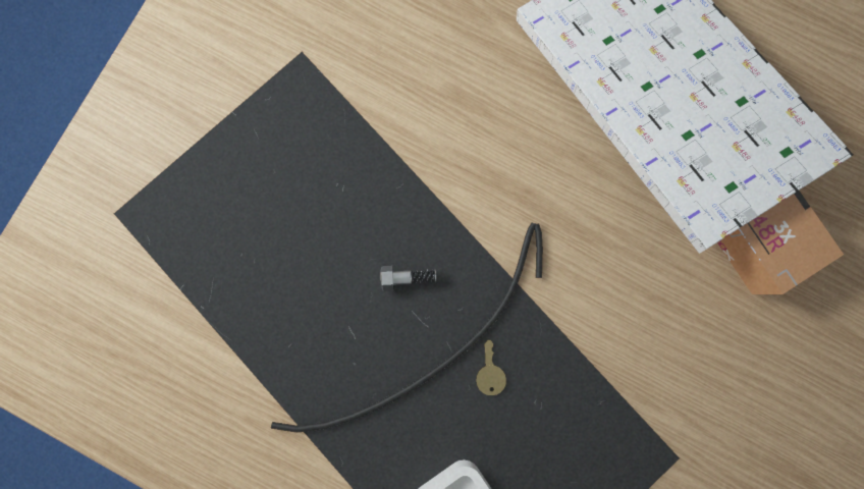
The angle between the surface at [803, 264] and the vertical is 90 degrees.
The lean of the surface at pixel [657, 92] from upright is 80 degrees.
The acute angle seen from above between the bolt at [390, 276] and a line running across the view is 4 degrees.
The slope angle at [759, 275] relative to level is 90 degrees.
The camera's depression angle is 85 degrees.
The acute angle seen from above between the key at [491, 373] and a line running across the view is 69 degrees.
